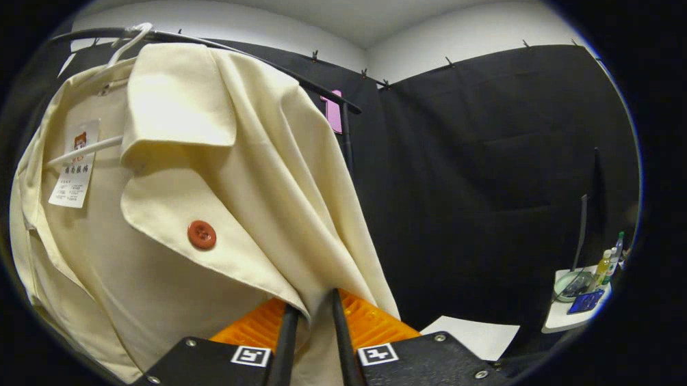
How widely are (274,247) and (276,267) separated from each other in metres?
0.01

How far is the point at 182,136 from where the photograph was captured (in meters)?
0.08

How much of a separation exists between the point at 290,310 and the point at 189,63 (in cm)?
16.9

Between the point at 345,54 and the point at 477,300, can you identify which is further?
the point at 345,54

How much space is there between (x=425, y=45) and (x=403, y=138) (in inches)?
51.84

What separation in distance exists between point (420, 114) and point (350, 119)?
0.47 meters

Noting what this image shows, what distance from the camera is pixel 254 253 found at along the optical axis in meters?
0.10

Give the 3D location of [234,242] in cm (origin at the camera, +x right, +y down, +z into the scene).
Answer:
(-5.1, 2.7, 9.2)

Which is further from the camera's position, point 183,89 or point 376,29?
point 376,29

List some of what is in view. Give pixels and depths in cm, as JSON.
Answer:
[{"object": "cream shirt", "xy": [180, 212], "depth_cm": 7.9}]

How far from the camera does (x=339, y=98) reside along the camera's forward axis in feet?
1.29

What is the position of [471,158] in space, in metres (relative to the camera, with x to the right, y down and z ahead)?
(0.713, -0.205, 1.051)

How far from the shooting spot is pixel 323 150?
0.445 feet

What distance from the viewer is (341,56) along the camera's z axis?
1880 millimetres

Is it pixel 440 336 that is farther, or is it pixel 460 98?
pixel 460 98

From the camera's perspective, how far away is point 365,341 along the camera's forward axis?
0.07m

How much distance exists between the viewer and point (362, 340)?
73mm

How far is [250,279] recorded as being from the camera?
8.7cm
